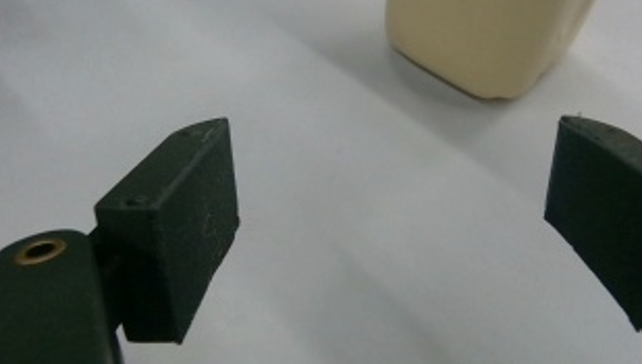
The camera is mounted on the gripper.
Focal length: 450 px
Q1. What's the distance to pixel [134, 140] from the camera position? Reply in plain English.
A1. Pixel [134, 140] appears at a camera distance of 0.208 m.

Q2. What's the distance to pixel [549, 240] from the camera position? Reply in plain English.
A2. Pixel [549, 240] appears at a camera distance of 0.171 m.

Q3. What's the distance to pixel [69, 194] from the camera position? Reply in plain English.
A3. Pixel [69, 194] appears at a camera distance of 0.192 m.

